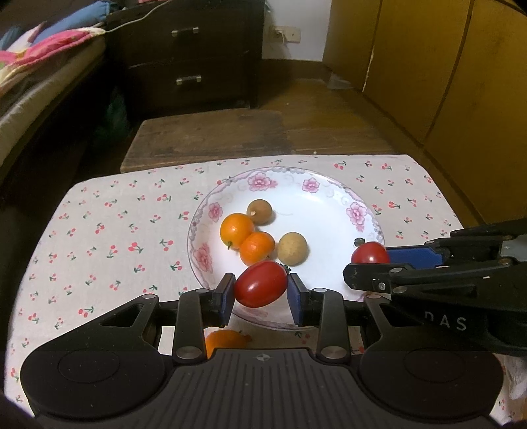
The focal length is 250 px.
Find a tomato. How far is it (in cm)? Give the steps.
Position in the image: (262, 283)
Edges: (250, 266), (271, 302)
Size in pixels = sqrt((271 - 250)**2 + (302 - 266)**2) = 42 px
True size ~ 2.6 cm
Depth = focal length * true size / size in pixels = 250 * 2.6 / 42 = 15.5 cm
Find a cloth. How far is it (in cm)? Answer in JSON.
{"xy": [112, 243], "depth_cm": 24.6}
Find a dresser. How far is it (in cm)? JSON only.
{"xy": [193, 55], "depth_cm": 70.8}
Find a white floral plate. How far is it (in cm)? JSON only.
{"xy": [310, 203], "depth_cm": 27.9}
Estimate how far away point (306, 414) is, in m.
0.040
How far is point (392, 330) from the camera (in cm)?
6.4
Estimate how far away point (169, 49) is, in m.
0.662
